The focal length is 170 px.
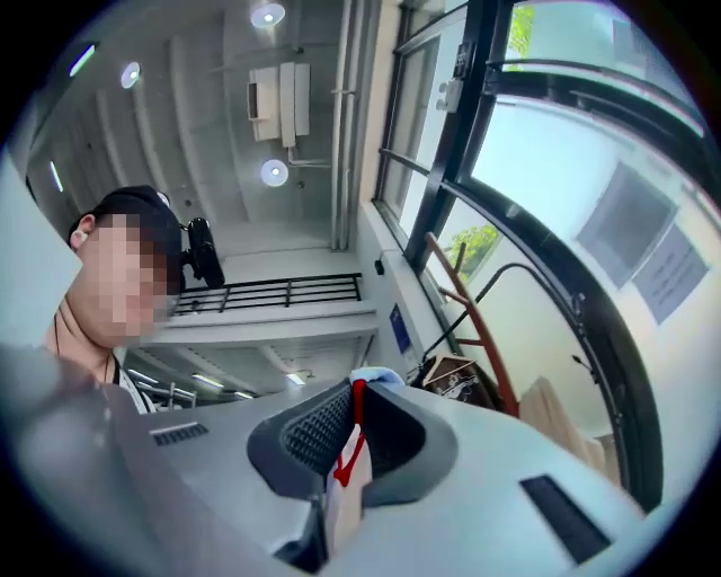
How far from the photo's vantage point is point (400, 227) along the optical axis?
8.073 feet

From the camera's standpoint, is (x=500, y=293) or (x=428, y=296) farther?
(x=428, y=296)

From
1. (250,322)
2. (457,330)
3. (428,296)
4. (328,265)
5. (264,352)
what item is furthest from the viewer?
(328,265)

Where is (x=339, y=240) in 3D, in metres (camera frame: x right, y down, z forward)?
(-0.477, -1.258, 3.966)

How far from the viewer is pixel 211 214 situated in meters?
3.708

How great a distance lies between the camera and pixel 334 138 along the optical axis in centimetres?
231.7

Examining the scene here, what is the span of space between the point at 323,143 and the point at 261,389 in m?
7.486

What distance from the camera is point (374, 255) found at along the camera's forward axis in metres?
2.408

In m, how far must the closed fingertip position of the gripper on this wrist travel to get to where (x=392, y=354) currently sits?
2.035

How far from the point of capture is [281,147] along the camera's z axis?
2895 millimetres

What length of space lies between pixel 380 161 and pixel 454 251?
7.791ft

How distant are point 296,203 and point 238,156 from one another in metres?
1.882

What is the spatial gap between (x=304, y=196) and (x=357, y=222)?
1768 millimetres

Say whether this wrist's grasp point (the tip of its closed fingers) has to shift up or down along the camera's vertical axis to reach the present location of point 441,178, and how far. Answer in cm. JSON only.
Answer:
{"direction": "up", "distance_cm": 99.3}

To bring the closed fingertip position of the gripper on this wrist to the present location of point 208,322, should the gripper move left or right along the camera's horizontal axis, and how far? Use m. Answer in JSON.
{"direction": "left", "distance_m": 2.376}

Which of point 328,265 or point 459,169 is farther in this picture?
point 328,265

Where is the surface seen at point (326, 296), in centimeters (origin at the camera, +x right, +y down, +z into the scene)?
(-60.8, 7.4, 305.8)

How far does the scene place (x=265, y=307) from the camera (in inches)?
109.48

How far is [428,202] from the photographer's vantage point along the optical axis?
138.5 centimetres

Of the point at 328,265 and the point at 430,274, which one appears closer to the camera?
the point at 430,274

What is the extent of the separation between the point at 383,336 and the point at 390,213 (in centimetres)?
203.0

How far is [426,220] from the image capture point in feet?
4.825

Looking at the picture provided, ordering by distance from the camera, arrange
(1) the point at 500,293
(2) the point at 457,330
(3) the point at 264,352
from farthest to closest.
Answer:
1. (3) the point at 264,352
2. (2) the point at 457,330
3. (1) the point at 500,293

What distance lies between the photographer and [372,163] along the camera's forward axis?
2.592 meters

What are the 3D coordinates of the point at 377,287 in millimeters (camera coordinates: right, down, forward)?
(261, -70, 2395)

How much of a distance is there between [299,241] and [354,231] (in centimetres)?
140.3

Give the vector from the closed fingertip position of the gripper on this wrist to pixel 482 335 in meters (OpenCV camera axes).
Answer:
(0.312, 0.052, 0.255)
